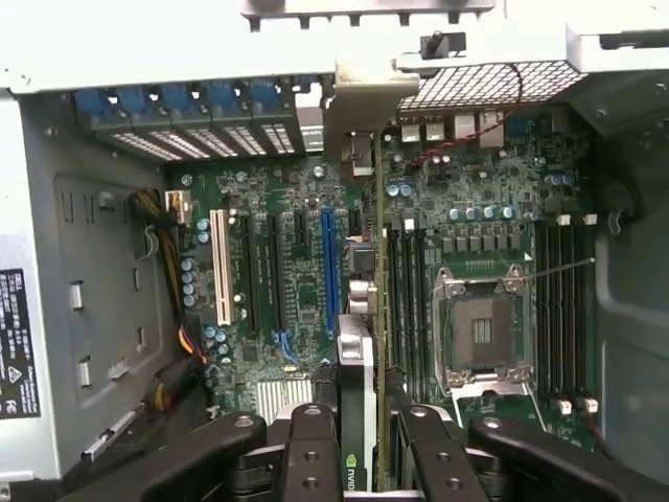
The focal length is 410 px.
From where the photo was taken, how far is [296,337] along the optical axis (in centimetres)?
31.9

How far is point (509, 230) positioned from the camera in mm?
316

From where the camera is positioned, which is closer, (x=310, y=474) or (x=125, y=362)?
(x=310, y=474)

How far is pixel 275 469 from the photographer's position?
0.314ft

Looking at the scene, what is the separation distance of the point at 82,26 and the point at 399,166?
0.899 ft

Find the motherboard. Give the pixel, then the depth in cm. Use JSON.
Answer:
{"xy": [283, 209], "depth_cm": 31.4}

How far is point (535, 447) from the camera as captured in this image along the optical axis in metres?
0.089

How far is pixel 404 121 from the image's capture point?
29.4 centimetres

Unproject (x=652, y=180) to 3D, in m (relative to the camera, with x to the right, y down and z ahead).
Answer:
(0.204, -0.048, 0.260)

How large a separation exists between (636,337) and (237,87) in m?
0.304

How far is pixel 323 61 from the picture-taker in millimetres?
162

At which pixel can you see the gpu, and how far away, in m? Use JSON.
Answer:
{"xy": [359, 366], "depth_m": 0.131}

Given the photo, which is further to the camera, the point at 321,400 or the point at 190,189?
the point at 190,189

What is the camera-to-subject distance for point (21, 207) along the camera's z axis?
6.67 inches

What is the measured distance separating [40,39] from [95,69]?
0.95 inches

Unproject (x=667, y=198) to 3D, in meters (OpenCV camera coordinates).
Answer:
(0.205, -0.035, 0.249)

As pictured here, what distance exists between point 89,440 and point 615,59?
0.303 m

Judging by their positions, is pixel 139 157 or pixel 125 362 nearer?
pixel 125 362

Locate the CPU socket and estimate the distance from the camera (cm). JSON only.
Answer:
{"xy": [483, 324], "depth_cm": 32.0}

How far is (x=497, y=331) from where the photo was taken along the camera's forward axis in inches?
12.56
